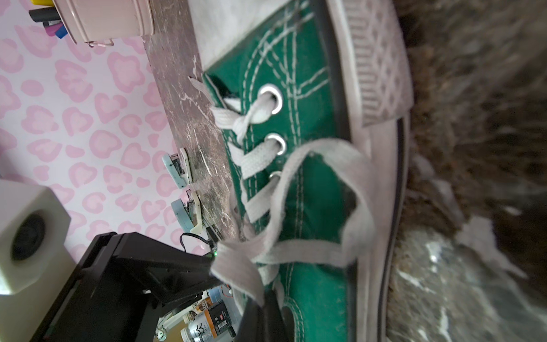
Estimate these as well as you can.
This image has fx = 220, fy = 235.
Operator: Taking the point at column 475, row 124 as the closer one, how much farther is the point at column 410, row 183 in millimetres?
Robot: 21
Operator: Would you say the point at column 444, row 64 or the point at column 84, row 63 is farther from the camera?
Robot: point at column 84, row 63
Operator: Please tell me whether the point at column 263, row 183 or the point at column 78, row 199 is farther from the camera.
Robot: point at column 78, row 199
